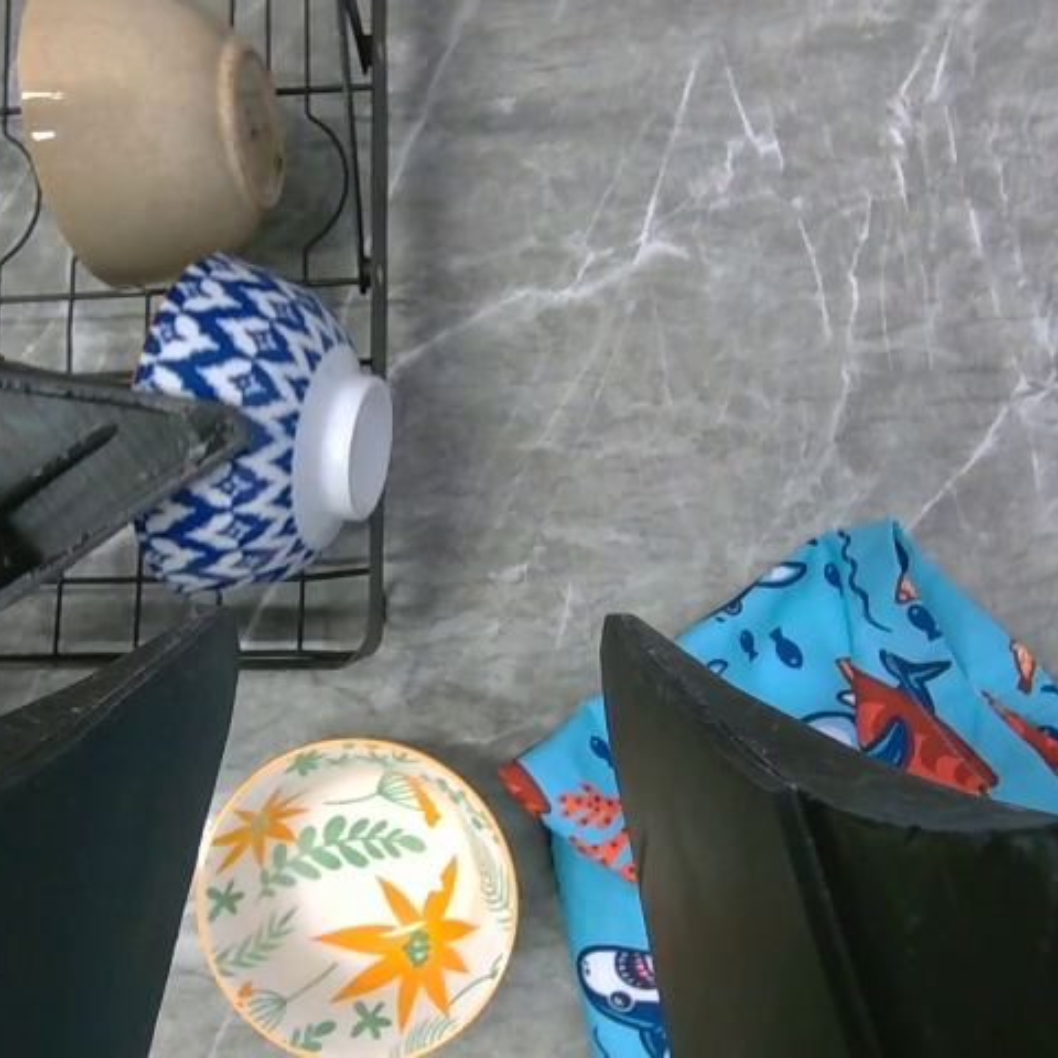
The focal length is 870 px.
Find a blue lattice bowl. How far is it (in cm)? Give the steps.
Location: (243, 340)
Edges: (261, 269), (266, 580)
Size in pixels = sqrt((266 - 261)^2 + (580 - 269)^2) = 311 px
Physical size ≈ 9.8 cm
Depth = focal length * physical size / size in pixels = 870 * 9.8 / 311 = 27.4 cm
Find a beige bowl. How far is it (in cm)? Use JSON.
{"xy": [155, 133], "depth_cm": 29.8}
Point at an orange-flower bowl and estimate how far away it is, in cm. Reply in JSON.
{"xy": [355, 871], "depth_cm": 36.8}
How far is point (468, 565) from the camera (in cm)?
38.5
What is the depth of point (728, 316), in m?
0.386
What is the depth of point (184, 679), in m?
0.120
